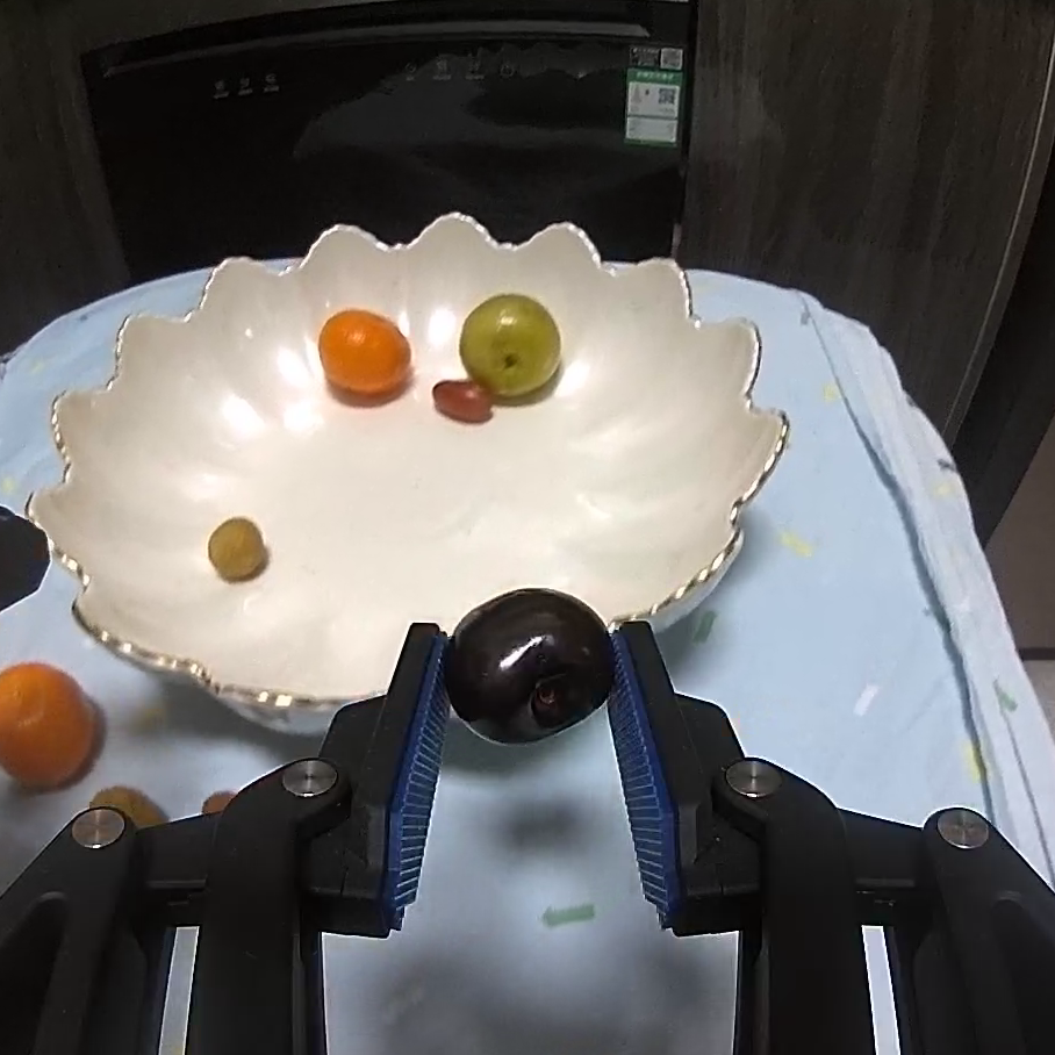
(1) In a frame centered on the small yellowish fruit at (x=237, y=547) with image x pointing right, is the x coordinate of the glossy dark plum negative or positive?
Solution: positive
(2) Nudge the red date a little leftward in the picture: are the small yellowish fruit at (x=237, y=547) and the red date then further apart or closer together?
Solution: closer together
(3) Pulled directly away from the camera, would the glossy dark plum lead the way ahead of the green fruit at (x=510, y=349)?
Solution: no
(4) If someone wrongly assumed the green fruit at (x=510, y=349) and the glossy dark plum were equally far from the camera, would they overestimate or underestimate how big the green fruit at (x=510, y=349) is compared with the glossy dark plum?
Solution: underestimate
